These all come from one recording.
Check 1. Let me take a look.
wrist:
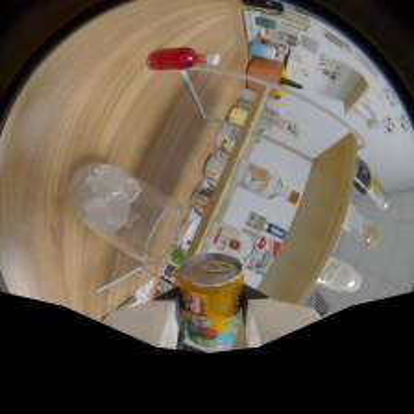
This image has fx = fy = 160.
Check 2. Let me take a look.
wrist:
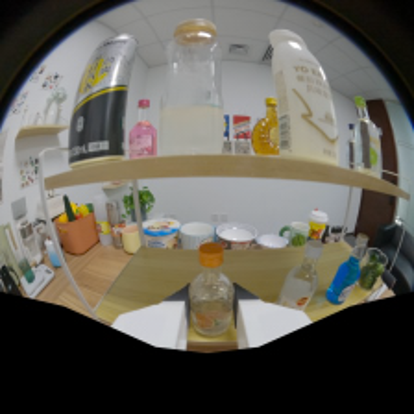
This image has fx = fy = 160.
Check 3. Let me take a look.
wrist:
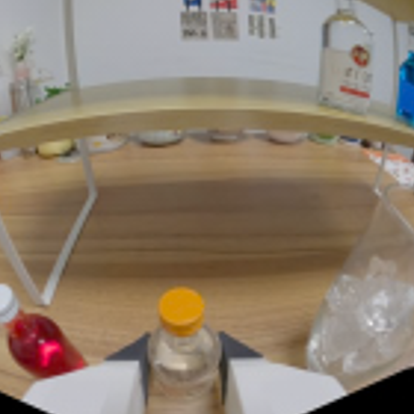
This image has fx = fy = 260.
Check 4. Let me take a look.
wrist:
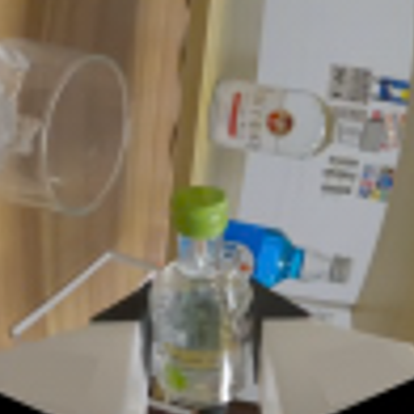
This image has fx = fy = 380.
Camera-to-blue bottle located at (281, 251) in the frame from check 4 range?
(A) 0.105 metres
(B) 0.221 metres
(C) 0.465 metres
(B)
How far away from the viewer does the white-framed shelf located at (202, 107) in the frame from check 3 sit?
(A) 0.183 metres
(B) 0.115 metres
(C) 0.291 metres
(B)
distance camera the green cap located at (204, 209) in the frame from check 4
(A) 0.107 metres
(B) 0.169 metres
(A)
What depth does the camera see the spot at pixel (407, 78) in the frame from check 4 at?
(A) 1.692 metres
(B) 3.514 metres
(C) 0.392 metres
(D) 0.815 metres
(A)
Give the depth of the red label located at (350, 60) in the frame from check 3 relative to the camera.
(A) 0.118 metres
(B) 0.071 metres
(A)
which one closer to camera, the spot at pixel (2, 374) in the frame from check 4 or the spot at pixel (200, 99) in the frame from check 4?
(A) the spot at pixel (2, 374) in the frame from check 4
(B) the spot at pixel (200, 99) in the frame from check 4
(A)
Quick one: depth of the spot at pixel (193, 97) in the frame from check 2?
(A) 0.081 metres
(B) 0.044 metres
(A)
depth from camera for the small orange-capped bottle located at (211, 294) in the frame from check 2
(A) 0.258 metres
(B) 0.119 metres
(B)
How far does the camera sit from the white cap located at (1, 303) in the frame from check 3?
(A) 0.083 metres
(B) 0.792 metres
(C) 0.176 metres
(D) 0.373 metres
(A)
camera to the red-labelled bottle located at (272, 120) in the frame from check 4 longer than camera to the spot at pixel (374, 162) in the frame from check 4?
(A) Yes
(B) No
(B)
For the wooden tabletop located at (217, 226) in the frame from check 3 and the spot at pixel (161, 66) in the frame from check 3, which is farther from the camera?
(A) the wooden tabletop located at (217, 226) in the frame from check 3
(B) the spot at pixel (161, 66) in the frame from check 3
(B)
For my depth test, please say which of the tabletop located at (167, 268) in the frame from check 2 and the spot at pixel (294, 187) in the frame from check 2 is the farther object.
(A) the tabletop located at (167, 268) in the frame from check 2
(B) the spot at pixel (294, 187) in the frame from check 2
(B)
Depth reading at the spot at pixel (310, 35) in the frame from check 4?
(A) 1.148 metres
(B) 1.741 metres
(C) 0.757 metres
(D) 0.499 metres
(B)
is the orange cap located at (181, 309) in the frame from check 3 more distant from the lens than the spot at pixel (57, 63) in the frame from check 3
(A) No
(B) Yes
(A)
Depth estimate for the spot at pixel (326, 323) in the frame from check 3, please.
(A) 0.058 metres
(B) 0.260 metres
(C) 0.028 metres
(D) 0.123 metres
(D)
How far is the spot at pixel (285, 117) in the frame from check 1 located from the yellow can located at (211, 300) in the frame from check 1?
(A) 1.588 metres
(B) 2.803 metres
(A)
